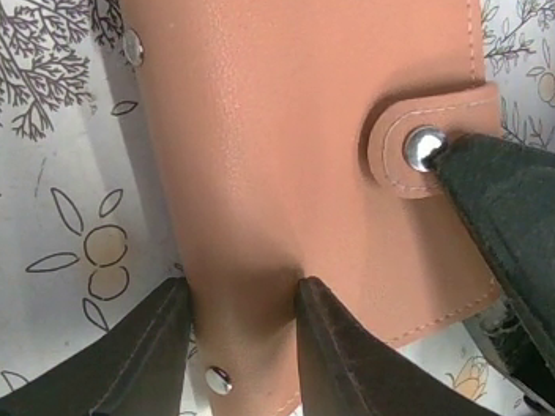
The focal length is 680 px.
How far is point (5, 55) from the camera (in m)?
0.123
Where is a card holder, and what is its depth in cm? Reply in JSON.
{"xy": [300, 14], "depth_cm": 12.9}
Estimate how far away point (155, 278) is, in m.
0.148
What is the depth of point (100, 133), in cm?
13.5
